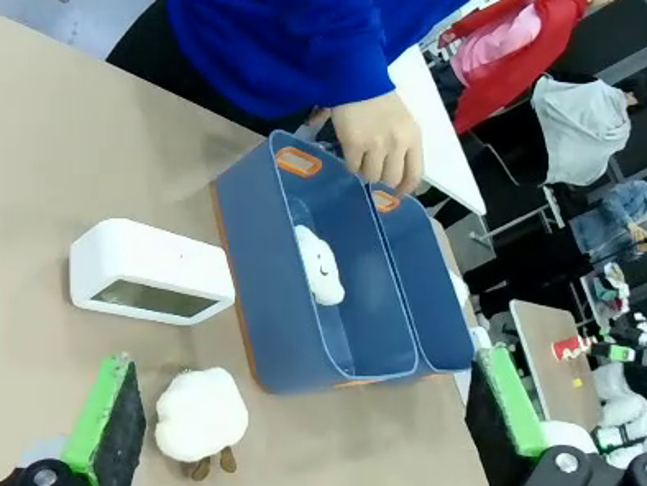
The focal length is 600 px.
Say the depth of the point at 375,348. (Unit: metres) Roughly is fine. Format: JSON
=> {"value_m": 0.72}
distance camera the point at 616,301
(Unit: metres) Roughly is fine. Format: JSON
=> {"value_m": 3.93}
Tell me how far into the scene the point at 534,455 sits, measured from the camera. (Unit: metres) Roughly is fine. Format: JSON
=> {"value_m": 0.10}
